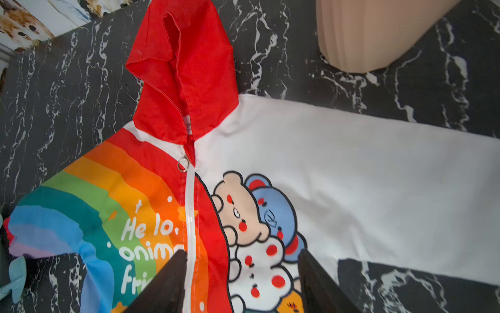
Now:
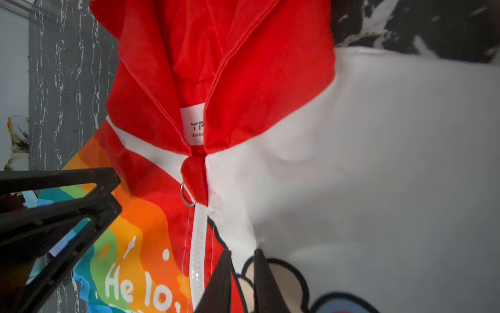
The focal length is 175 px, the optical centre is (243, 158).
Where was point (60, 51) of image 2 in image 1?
[58, 88]
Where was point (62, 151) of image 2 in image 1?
[48, 163]
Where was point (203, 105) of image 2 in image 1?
[191, 114]
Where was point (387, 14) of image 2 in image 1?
[257, 83]
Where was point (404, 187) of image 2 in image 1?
[265, 132]
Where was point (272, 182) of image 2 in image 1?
[225, 138]
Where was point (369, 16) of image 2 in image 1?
[252, 83]
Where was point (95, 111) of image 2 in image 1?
[99, 127]
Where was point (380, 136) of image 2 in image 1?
[257, 118]
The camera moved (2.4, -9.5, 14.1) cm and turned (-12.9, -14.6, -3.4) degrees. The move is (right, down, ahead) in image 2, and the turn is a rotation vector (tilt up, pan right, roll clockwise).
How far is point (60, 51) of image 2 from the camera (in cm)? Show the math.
Same point in image 1: (58, 88)
Lens distortion: small, but non-square pixels can throw off triangulation
Depth ~ 32.5 cm
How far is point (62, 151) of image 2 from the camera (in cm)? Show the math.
Same point in image 1: (48, 163)
Lens distortion: small
Corrected for the turn = (48, 163) rotated by (12.9, 14.6, 3.4) degrees = (125, 118)
Shift in x = 125 - 62 = 63 px
Pixels from centre = 125 - 243 = -118 px
Depth = (focal length * move right - pixels from centre * move ahead) / shift = (175 * 2.4 - (-118) * 14.1) / 63 = (420 - (-1663.8)) / 63 = 2083.8 / 63 = 33.1 cm
